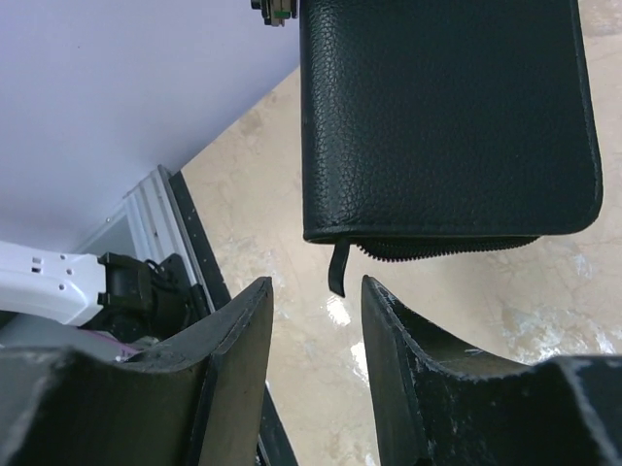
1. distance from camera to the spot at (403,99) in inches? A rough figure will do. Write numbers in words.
five inches
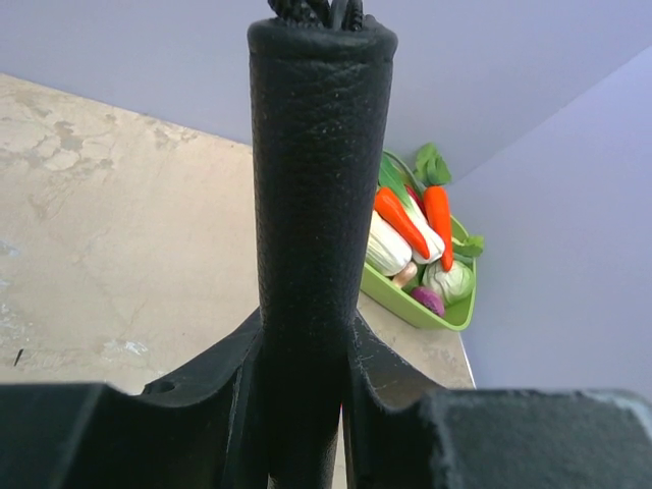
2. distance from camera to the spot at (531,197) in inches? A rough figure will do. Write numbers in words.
thirty-one inches
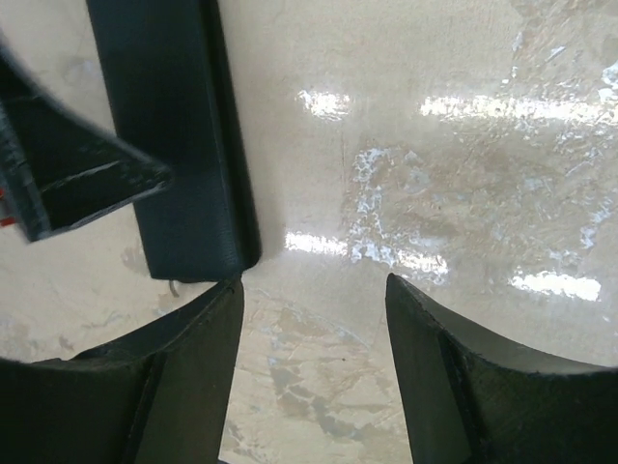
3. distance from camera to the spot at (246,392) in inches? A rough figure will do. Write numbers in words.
thirteen inches
